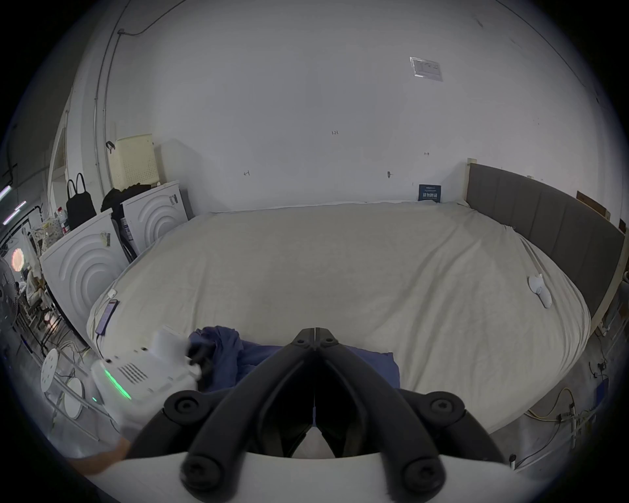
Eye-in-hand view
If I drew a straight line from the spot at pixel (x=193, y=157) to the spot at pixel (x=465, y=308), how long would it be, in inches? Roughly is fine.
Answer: About 73 in
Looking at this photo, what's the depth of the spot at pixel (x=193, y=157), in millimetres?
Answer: About 1192 mm
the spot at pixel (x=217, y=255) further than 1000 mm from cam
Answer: No
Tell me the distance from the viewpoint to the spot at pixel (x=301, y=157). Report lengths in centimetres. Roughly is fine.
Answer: About 113 cm
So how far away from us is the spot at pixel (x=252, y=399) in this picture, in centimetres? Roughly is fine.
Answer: About 5 cm
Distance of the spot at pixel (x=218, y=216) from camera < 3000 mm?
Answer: Yes
